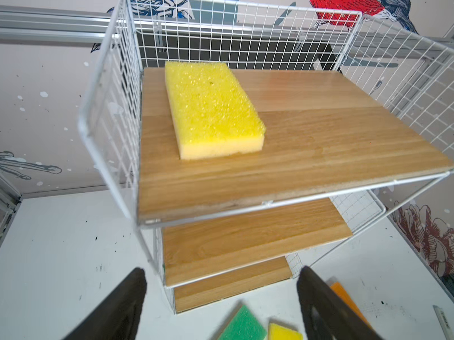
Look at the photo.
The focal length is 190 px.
To keep away from the light green foam sponge seen at [245, 328], should the gripper head left or head right?
Left

With the light green foam sponge seen at [245, 328] as the destination, does the yellow foam sponge seen at [218, 124] travel closer to the camera or farther from the camera?
Farther

To steer the gripper toward the yellow foam sponge seen at [218, 124], which vertical direction in the image is correct?
Up

Hey, in this wrist-cam shot, is the light green foam sponge seen at [245, 328] down or up from the yellow foam sponge seen at [218, 124]?
Down

